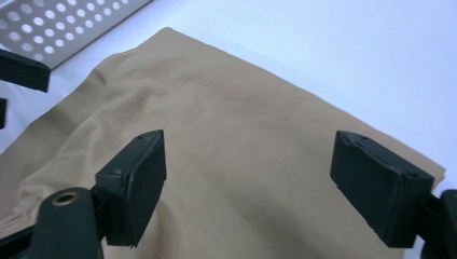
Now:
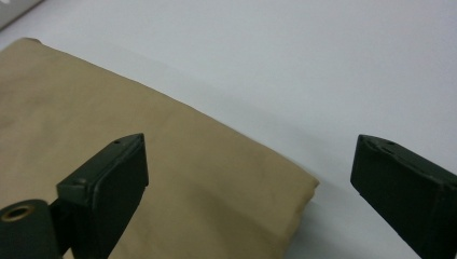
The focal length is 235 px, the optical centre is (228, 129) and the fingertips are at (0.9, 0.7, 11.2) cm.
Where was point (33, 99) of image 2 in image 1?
[185, 75]
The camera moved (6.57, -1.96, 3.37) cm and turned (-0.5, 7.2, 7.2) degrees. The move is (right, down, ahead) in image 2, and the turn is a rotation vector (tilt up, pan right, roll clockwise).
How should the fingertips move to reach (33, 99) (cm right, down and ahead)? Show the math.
Match in image 1: (185, 75)
Lens distortion: small
Corrected for the turn = (185, 75) rotated by (0.5, -7.2, -7.2) degrees = (147, 79)
Parallax in x = 147 - 33 = 114 px
Pixels from centre = 147 - 228 = -81 px
Depth = (focal length * move right - pixels from centre * move ahead) / parallax = (235 * 6.57 - (-81) * 3.37) / 114 = (1543.95 - (-272.97)) / 114 = 1816.92 / 114 = 15.9 cm
Right of the camera = (x - centre x) * depth / focal length = (33 - 228) * 15.9 / 235 = -13.2 cm
Down from the camera = (y - centre y) * depth / focal length = (99 - 129) * 15.9 / 235 = -2.0 cm
From the fingertips = (right, down, depth) - fingertips = (-13.2, -2.0, 15.9) - (0.9, 0.7, 11.2) = (-14.1, -2.7, 4.7) cm
Would the fingertips close on that exact spot? no
